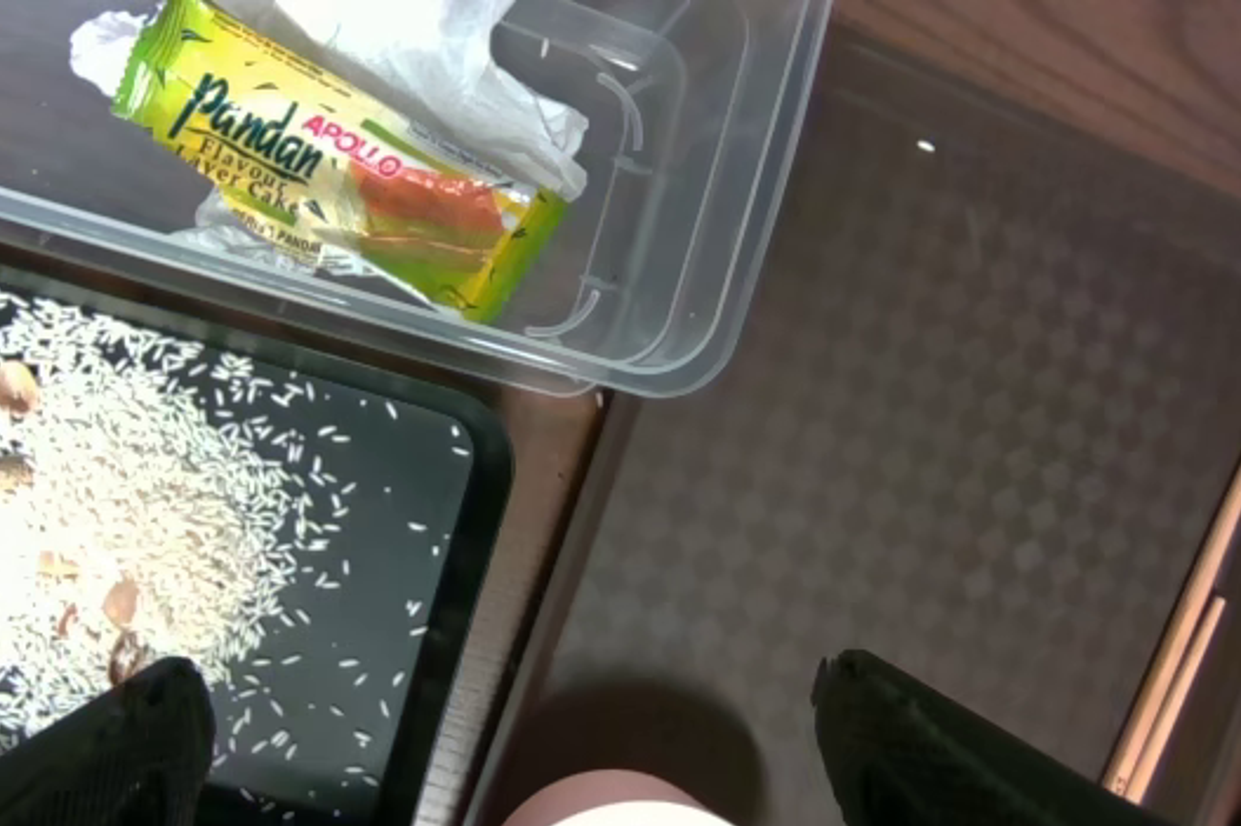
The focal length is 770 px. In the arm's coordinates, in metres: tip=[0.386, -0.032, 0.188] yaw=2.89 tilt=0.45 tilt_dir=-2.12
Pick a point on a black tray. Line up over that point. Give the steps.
Black tray: pixel (432, 483)
Where the gripper would land: (431, 500)
Error right in the image ~ 0.000 m
Error up in the image ~ 0.006 m
Image right, in the arm's axes = (cos(yaw), sin(yaw)) = (cos(2.89), sin(2.89)) = (-0.969, 0.249)
Image up, in the arm's axes = (-sin(yaw), cos(yaw)) = (-0.249, -0.969)
Move = error right * image right + error up * image up = 0.000 * (-0.969, 0.249) + 0.006 * (-0.249, -0.969) = (-0.001, -0.006) m
New position = tip + move = (0.386, -0.032) + (-0.001, -0.006) = (0.385, -0.038) m
Distance to move = sqrt((-0.001)**2 + (-0.006)**2) = 0.006 m
Lined up before moving (within 0.02 m)? 0.006 < 0.02, so yes
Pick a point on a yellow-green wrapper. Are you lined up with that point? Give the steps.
Yellow-green wrapper: pixel (337, 177)
Where the gripper would land: (431, 500)
Error right in the image ~ -0.032 m
Error up in the image ~ 0.109 m
Image right, in the arm's axes = (cos(yaw), sin(yaw)) = (cos(2.89), sin(2.89)) = (-0.969, 0.249)
Image up, in the arm's axes = (-sin(yaw), cos(yaw)) = (-0.249, -0.969)
Move = error right * image right + error up * image up = -0.032 * (-0.969, 0.249) + 0.109 * (-0.249, -0.969) = (0.004, -0.114) m
New position = tip + move = (0.386, -0.032) + (0.004, -0.114) = (0.390, -0.146) m
Distance to move = sqrt(0.004**2 + (-0.114)**2) = 0.114 m
Lined up (within 0.02 m)? 0.114 >= 0.02, so no
